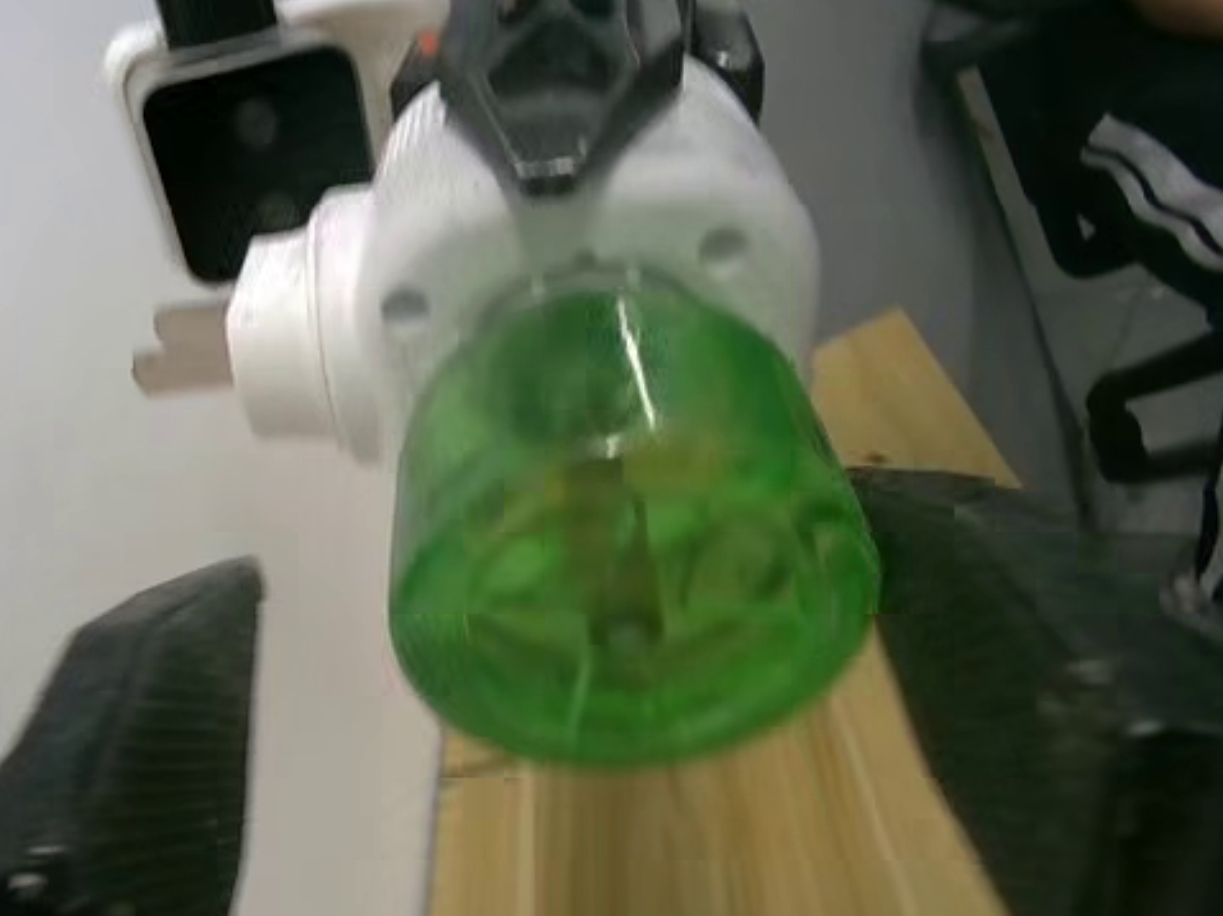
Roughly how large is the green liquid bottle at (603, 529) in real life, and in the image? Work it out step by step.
True size ≈ 5.0 cm
Edge pixels: (500, 313), (708, 750)
Size in the image = √((708 - 500)² + (750 - 313)²) = 484 px
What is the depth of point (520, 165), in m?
0.11
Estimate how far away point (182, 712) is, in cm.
8.0
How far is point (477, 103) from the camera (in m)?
0.12
